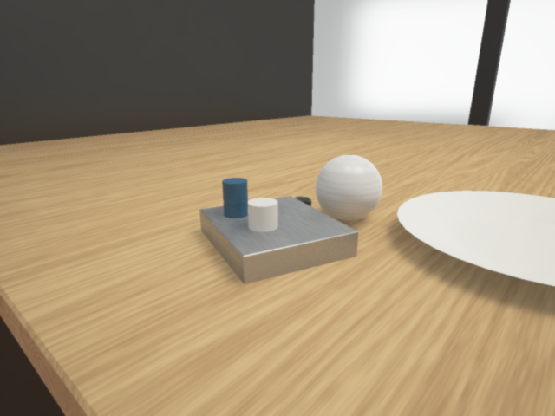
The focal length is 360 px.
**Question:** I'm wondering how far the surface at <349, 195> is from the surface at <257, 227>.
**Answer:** ~8 cm

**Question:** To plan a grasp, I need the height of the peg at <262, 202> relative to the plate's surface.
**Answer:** ~2 cm

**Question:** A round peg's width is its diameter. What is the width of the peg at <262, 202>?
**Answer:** ~2 cm

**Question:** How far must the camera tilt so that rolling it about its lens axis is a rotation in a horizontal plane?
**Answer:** ~72 deg

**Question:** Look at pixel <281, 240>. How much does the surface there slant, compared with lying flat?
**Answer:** ~0 deg

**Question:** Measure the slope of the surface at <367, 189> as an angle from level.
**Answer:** ~78 deg

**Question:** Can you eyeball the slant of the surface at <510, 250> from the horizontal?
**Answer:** ~0 deg

